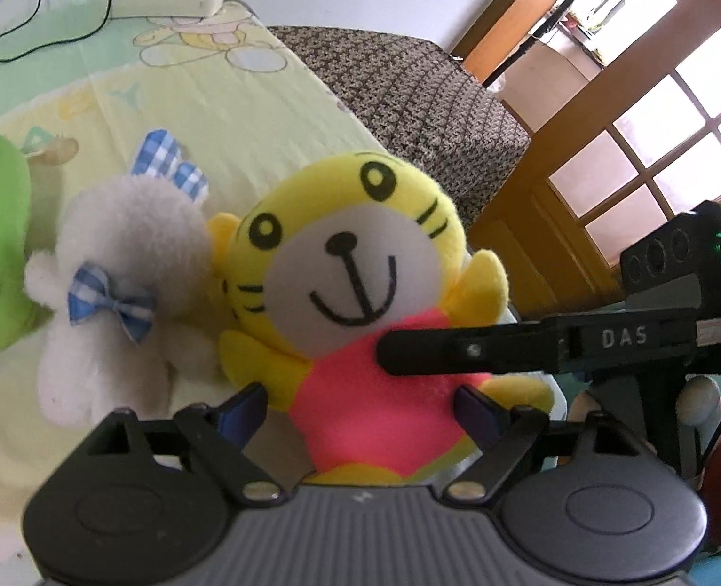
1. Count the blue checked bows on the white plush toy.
Two bows
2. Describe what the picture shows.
A black gripper is around a yellow plush toy with a pink body, next to a white plush with blue checked bows on a pale printed cloth, with a wooden door with glass panes in the background.
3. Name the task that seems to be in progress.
Gripping a plush toy
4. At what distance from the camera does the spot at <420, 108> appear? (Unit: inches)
25.8
